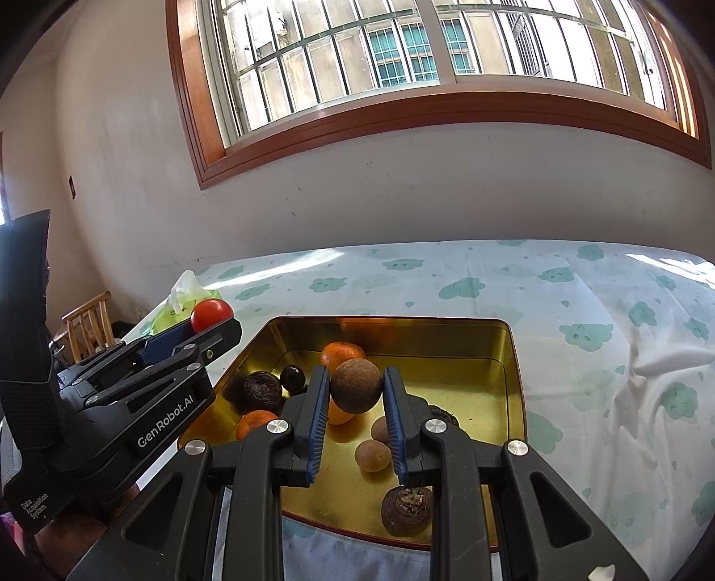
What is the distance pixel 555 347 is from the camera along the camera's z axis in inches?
8.70

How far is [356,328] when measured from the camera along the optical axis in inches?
10.07

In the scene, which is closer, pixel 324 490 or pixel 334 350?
pixel 324 490

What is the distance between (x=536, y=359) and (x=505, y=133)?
45.1 cm

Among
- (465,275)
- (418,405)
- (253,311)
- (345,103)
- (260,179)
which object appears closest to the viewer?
(418,405)

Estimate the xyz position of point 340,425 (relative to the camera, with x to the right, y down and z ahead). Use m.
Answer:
(-0.013, 0.101, 0.214)

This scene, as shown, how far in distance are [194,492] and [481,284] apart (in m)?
0.369

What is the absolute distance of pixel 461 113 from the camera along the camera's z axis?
41.2 centimetres

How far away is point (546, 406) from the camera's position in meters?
0.176

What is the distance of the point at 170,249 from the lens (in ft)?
3.217

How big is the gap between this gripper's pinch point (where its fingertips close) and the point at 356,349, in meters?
0.117

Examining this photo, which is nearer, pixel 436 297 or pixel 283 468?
pixel 283 468

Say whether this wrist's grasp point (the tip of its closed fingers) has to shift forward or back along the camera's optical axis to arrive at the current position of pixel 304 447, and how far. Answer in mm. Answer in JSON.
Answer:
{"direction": "back", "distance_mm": 57}

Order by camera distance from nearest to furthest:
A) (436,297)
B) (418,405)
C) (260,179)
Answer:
1. (418,405)
2. (436,297)
3. (260,179)

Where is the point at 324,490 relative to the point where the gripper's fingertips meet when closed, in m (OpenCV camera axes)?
(-0.024, 0.098, 0.037)

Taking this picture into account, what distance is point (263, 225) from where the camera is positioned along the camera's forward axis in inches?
29.25

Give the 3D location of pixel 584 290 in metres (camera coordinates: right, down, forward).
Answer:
(0.302, -0.018, 0.270)

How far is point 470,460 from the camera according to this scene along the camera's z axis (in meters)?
0.060

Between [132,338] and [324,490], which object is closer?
[324,490]

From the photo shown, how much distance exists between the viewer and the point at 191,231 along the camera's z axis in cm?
86.9

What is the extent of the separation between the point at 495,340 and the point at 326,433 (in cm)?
16.3

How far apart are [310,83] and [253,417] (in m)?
0.916

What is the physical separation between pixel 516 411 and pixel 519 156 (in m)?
0.507

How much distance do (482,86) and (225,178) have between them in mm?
727

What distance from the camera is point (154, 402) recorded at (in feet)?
0.252

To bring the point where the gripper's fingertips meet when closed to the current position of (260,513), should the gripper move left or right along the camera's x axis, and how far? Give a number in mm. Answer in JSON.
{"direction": "left", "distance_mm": 22}

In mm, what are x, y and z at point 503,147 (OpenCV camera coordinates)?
(294, -313, 426)
